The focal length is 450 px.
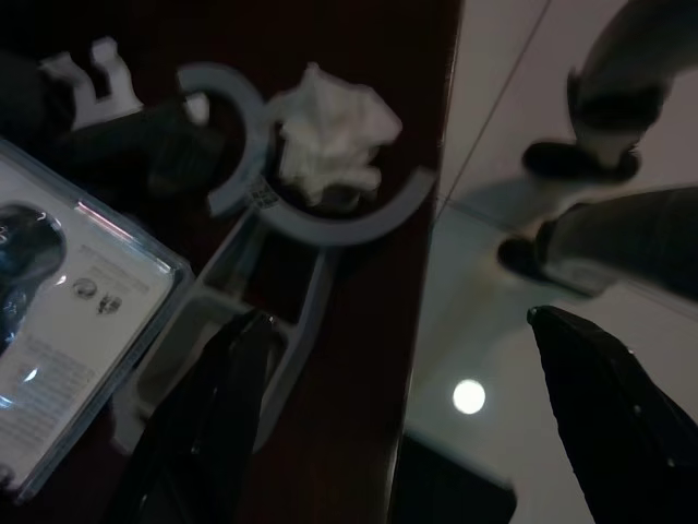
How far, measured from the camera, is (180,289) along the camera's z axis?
16.9 centimetres

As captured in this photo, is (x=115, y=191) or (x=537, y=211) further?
(x=537, y=211)

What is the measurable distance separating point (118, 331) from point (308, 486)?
3.71 inches

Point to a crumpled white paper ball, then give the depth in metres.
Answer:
(329, 144), 0.152 metres

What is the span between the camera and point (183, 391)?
7.7 centimetres

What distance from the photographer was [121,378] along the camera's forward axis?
170 mm

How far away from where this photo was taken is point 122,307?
0.546 ft

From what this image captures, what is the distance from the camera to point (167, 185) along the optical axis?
0.18 meters

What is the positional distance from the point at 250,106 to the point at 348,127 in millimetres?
50

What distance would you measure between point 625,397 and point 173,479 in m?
0.07

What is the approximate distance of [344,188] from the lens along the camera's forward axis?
0.537ft

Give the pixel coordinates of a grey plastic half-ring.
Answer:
(372,217)

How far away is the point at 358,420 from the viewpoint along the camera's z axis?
0.566ft

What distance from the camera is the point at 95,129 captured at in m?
0.17

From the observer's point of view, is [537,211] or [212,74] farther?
[537,211]

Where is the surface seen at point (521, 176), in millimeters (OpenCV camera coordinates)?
(328, -165, 859)

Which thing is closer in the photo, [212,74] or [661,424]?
[661,424]

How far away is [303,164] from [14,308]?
0.398ft

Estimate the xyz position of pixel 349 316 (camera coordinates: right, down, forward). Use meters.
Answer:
(-0.001, 0.022, 0.177)
